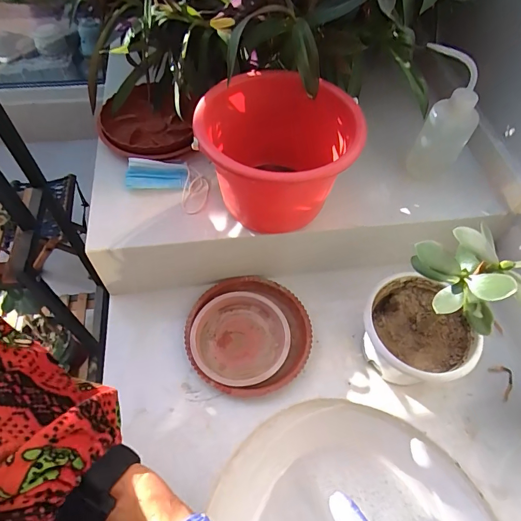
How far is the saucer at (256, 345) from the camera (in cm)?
55.5
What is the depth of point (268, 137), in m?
0.431
